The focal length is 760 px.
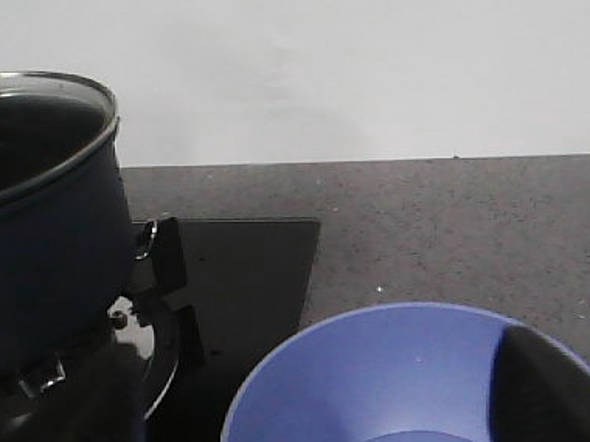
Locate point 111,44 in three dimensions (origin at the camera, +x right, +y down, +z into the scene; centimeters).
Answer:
(-14.9, -14.4, 61.7)

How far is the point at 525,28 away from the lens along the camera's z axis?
0.56m

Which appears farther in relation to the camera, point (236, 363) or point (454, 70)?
point (454, 70)

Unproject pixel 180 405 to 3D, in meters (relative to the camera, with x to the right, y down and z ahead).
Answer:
(-0.061, 0.098, 0.414)

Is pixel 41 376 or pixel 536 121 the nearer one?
pixel 41 376

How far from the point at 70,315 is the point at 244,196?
276 millimetres

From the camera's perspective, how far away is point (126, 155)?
0.67m

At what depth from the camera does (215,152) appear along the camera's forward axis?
0.66 metres

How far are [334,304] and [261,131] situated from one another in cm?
21.4

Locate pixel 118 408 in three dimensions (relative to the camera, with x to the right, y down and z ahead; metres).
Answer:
(-0.023, 0.024, 0.101)

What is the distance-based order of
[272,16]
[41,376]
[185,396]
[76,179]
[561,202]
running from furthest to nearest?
[272,16] > [561,202] > [185,396] > [41,376] > [76,179]

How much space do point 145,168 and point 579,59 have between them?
0.37 m

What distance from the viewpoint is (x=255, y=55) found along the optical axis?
0.60 metres

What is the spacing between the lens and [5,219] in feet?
1.02

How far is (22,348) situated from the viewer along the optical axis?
0.34 metres

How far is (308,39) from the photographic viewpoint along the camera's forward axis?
1.940ft

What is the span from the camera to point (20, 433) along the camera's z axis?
3.48 inches

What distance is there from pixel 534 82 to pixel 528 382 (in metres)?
0.53

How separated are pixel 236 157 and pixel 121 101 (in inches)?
4.21

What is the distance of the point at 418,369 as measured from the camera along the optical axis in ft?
1.18

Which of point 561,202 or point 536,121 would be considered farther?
point 536,121

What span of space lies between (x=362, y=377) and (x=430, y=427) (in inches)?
1.63

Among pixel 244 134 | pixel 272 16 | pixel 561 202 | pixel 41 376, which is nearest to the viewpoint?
pixel 41 376
